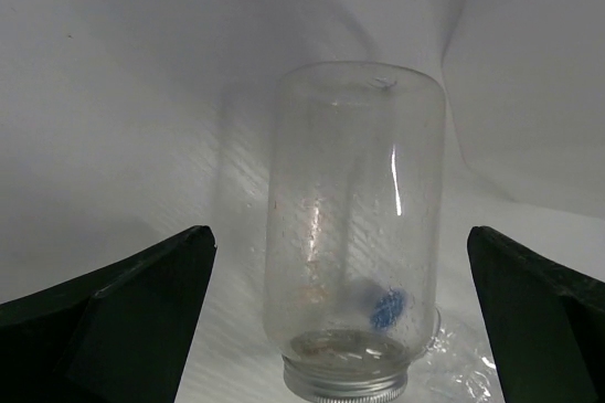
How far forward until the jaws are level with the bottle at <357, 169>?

7.0 cm.

